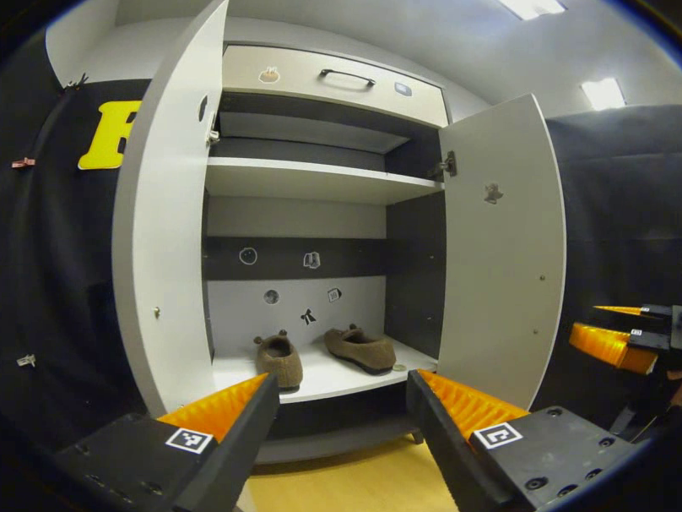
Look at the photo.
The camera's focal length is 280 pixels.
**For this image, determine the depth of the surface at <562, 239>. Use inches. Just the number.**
11.9

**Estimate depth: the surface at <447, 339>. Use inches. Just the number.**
20.4

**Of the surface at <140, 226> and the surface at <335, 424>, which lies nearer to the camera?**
surface at <140, 226>

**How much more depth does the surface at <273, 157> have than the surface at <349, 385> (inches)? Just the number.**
8.0

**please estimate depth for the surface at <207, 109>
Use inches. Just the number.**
11.6

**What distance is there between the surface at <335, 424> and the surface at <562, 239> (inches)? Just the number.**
25.5

